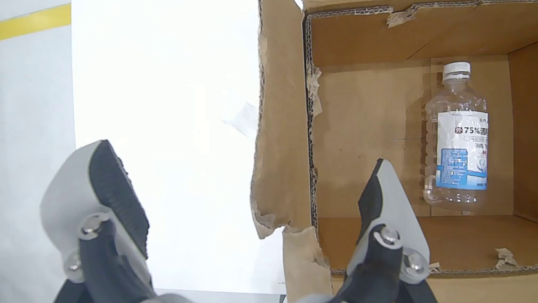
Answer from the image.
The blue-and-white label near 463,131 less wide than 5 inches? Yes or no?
yes

